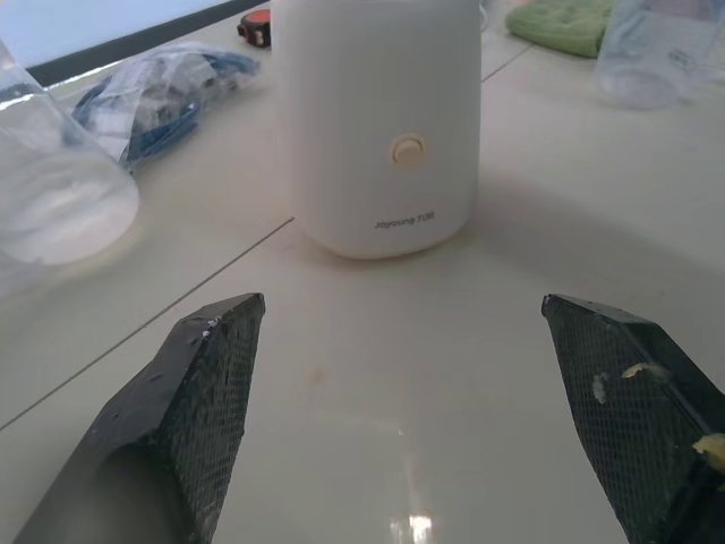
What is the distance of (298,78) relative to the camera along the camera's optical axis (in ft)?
0.737

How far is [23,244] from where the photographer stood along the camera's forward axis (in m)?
0.303

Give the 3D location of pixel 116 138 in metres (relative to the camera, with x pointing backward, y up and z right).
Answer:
(-0.377, 0.114, -0.209)

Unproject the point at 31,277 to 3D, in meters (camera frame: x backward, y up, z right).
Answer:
(-0.305, -0.003, -0.228)

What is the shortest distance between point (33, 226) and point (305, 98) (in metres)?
0.220

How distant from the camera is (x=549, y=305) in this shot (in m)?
0.096

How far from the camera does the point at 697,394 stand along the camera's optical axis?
0.197 feet

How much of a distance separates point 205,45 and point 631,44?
402 millimetres

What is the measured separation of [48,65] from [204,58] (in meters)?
0.362

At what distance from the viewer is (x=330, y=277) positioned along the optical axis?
28.9 centimetres

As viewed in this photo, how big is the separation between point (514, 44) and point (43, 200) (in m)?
0.501

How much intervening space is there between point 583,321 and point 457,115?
18.3 cm

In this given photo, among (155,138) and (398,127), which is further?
(155,138)

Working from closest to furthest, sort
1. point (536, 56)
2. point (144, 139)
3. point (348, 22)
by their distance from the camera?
1. point (348, 22)
2. point (144, 139)
3. point (536, 56)

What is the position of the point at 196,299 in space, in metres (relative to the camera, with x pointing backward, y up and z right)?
(-0.283, -0.017, -0.105)

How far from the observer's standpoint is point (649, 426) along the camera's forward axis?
65 mm

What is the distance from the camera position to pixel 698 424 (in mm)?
57

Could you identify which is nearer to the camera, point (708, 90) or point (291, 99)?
point (291, 99)

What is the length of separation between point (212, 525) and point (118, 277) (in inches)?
10.82

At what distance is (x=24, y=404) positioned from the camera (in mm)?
241

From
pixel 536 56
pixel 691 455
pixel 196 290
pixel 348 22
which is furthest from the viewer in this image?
pixel 536 56

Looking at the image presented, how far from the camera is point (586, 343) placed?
0.080m

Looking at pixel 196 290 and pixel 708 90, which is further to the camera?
pixel 708 90
